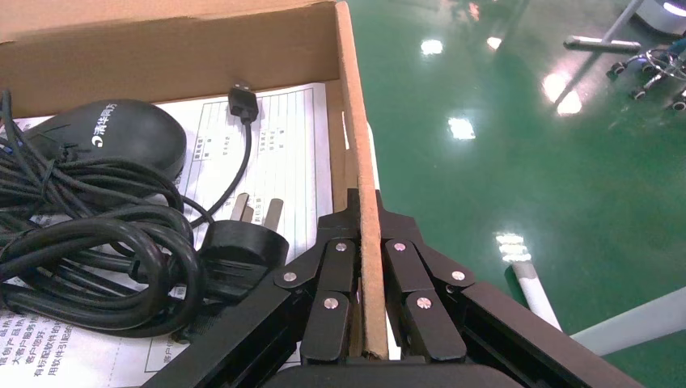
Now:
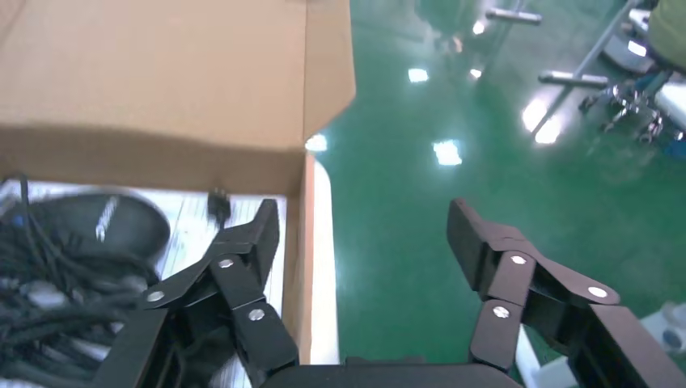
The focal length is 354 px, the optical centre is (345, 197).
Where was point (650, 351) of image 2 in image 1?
on the gripper
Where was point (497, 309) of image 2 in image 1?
on the gripper
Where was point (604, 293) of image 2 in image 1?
on the gripper
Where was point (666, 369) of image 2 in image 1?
on the gripper
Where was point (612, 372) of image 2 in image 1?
on the gripper
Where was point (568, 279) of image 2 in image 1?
on the gripper
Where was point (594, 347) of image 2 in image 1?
on the gripper
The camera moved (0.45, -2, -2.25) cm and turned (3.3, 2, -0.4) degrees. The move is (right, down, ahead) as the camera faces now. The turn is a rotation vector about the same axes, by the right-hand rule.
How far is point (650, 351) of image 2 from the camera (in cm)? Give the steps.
In image 1: it moves with the camera, so can't triangulate
Depth ≈ 7.3 cm
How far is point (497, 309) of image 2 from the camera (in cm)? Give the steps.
In image 1: it moves with the camera, so can't triangulate
Depth ≈ 8.4 cm
